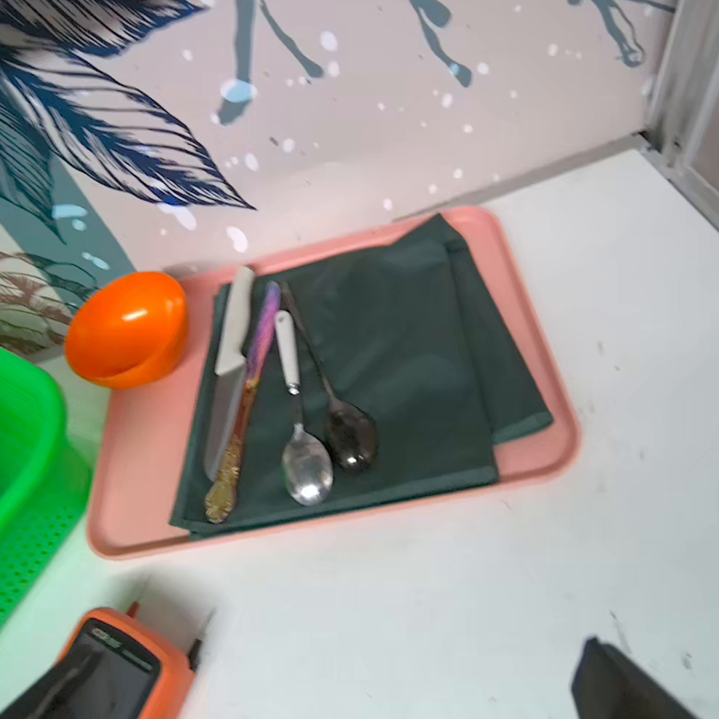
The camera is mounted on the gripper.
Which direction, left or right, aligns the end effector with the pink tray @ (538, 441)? right
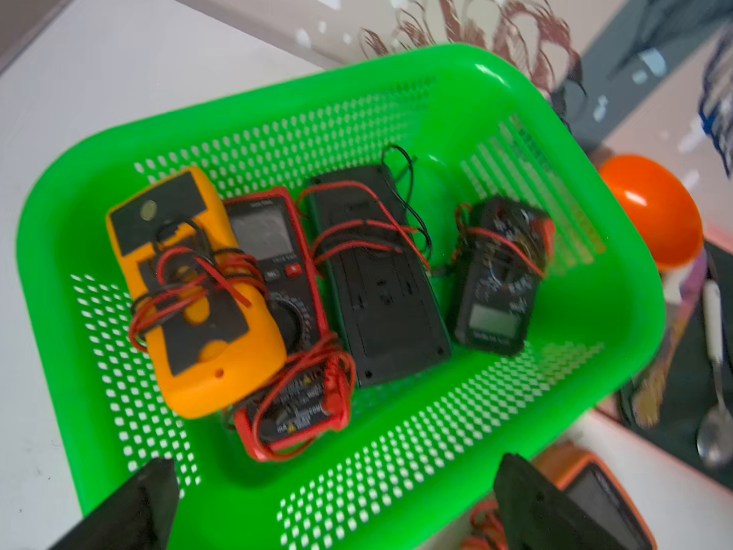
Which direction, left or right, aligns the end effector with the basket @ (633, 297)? right
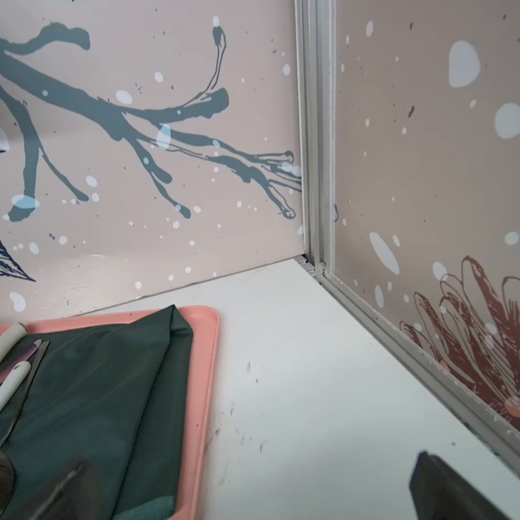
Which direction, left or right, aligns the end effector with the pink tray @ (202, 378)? left
